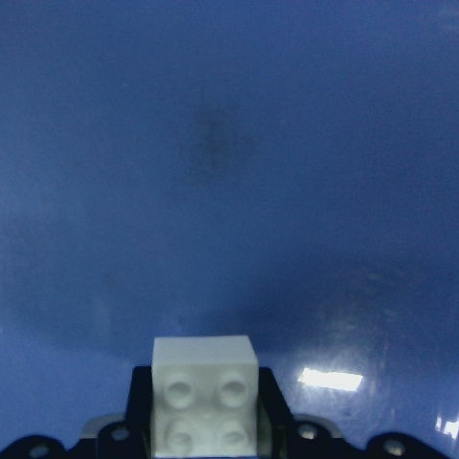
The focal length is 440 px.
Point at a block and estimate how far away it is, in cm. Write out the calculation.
Location: (204, 375)
Edge pixels: (154, 396), (256, 396)
Apparent span = 256 - 154 = 102 px
Real span ≈ 3.1 cm
Depth = focal length · real span / apparent span = 440 · 3.1 / 102 = 13.4 cm
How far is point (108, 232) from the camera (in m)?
0.156
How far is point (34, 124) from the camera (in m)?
0.153
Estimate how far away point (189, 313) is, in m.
0.158
